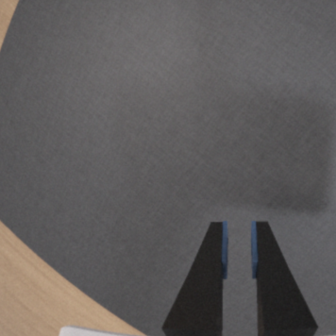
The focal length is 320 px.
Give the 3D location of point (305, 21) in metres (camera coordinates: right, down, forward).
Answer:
(0.066, -0.073, 0.135)

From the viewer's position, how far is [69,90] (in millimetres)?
198

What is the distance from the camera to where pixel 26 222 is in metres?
0.27

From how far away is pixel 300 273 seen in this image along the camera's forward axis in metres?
0.19

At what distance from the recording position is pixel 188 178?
19.1 cm

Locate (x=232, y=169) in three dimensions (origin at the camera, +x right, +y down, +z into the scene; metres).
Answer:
(0.037, 0.001, 0.179)

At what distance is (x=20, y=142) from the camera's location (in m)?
0.23

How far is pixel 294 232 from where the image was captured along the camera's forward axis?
180mm

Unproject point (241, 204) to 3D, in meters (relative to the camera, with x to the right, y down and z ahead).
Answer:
(0.044, 0.022, 0.185)

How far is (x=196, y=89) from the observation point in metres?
0.17

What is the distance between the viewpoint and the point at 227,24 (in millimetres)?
150

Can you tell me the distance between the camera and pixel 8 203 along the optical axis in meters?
0.27
